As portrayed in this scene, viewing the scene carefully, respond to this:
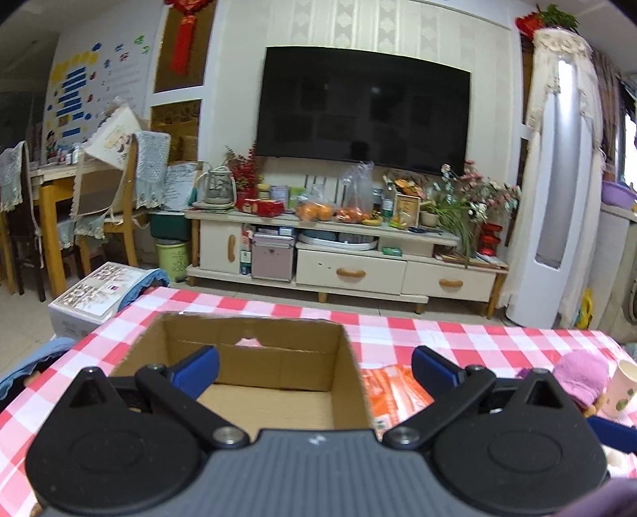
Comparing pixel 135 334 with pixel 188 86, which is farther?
pixel 188 86

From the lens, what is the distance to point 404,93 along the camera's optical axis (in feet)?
3.885

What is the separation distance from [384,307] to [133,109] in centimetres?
181.0

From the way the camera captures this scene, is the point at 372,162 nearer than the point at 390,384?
No

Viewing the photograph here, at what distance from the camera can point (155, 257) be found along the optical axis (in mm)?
1490

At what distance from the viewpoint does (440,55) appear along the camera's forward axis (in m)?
1.116

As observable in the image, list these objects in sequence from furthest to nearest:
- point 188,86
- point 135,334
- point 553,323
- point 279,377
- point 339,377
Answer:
1. point 188,86
2. point 553,323
3. point 135,334
4. point 279,377
5. point 339,377

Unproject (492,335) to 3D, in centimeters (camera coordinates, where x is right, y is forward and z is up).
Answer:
(31.6, 46.8, -10.1)

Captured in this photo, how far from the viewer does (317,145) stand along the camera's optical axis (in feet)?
4.323

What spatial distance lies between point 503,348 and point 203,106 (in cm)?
163.5

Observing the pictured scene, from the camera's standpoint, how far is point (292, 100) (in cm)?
124.3

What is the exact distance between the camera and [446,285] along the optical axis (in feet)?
4.184

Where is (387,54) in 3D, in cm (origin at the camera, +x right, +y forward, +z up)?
(34.0, 111.7, 109.4)

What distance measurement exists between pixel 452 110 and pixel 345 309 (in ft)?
3.638

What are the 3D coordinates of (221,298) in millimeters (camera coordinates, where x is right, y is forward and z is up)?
(-169, 504, -34)

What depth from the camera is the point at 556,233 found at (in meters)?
1.025

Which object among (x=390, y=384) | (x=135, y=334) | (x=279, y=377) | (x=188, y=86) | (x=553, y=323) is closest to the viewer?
(x=390, y=384)

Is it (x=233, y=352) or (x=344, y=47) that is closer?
(x=233, y=352)

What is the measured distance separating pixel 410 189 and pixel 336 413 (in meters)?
1.301

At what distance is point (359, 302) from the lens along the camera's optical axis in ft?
4.485

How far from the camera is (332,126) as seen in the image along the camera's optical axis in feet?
4.192

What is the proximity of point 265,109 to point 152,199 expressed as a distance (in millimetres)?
704

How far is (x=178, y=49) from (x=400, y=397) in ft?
6.160
